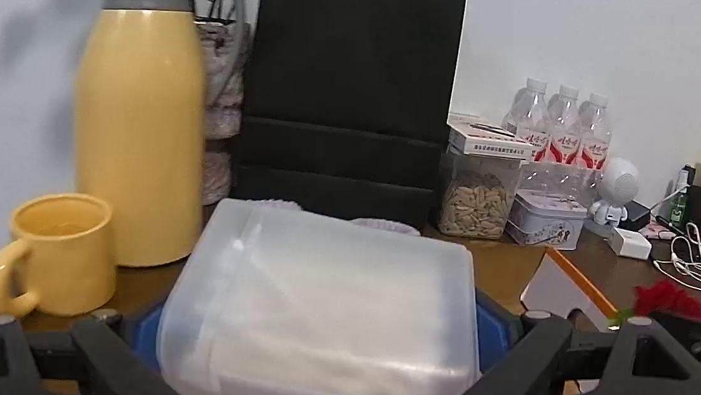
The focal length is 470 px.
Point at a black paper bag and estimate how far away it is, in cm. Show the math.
Pixel: (353, 83)
Edge pixels: (243, 77), (448, 109)
Span in the image = √((448 - 243)² + (109 - 77)²) = 207 px
Real span ≈ 25.8 cm
Distance = focal length × real span / span in the image = 470 × 25.8 / 207 = 58.6 cm
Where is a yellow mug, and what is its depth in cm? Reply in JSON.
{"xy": [62, 257], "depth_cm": 33.3}
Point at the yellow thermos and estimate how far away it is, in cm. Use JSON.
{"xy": [141, 127], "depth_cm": 40.7}
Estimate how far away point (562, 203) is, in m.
0.629
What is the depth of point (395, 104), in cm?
57.4
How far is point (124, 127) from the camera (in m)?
0.400
